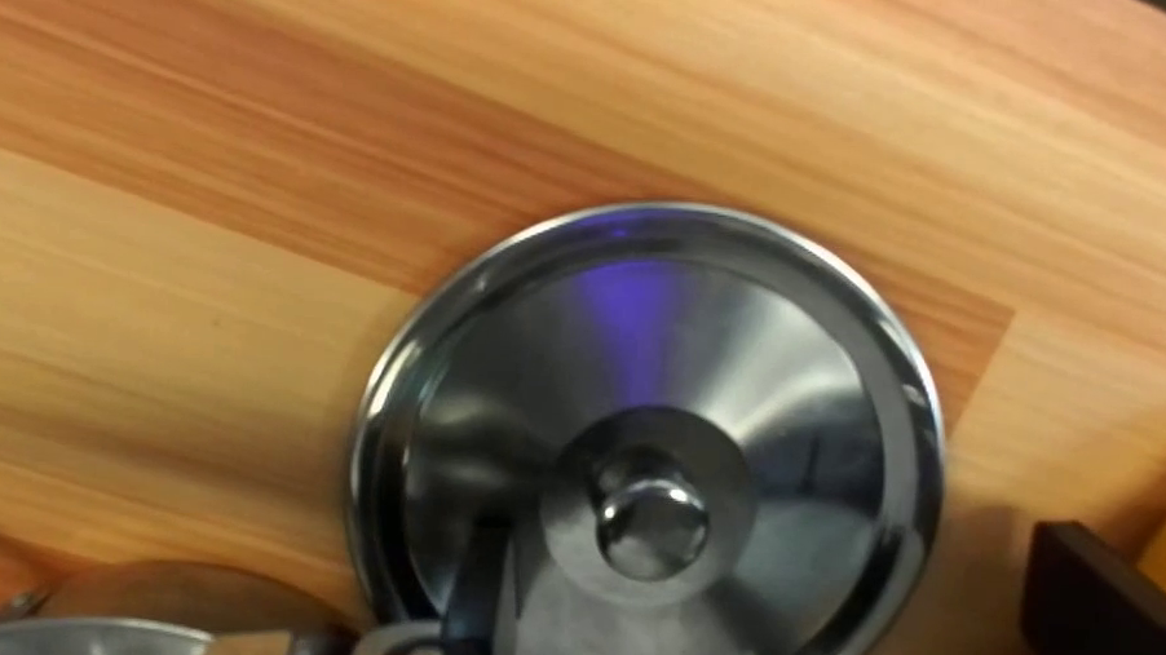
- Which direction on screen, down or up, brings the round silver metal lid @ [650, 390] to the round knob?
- Down
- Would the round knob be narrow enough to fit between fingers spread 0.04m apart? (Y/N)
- Y
